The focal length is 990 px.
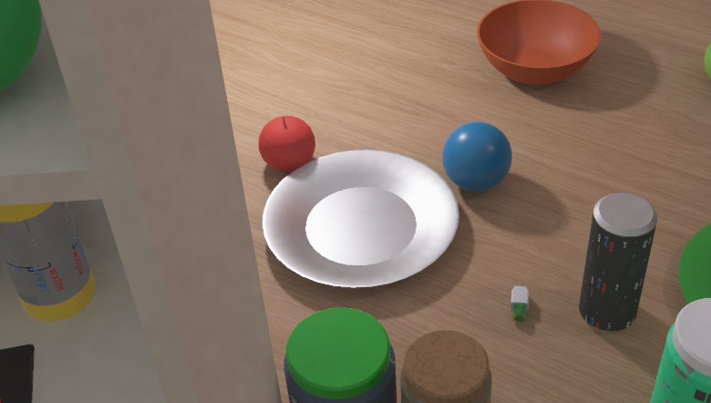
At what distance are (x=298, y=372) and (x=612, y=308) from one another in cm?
31.1

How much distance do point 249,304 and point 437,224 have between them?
422mm

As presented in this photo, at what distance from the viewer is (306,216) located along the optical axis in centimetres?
104.6

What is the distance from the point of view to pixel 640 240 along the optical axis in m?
0.832

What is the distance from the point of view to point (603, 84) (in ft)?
3.904

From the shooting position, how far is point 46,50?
38.9 cm

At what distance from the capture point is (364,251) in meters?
1.005

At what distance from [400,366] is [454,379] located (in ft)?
0.639

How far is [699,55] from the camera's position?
1.222m

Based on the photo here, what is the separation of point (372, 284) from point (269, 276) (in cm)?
11.1

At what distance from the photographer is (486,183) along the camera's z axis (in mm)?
1030

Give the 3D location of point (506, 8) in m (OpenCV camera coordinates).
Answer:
(0.189, -0.241, 1.234)

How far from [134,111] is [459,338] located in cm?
44.7

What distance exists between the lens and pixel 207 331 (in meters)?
0.462

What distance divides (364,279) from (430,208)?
4.86 inches

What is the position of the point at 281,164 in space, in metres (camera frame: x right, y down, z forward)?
(-0.081, -0.040, 1.076)

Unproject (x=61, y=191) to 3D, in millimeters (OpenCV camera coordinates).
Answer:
(-102, -4, 340)

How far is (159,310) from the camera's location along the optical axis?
0.385m
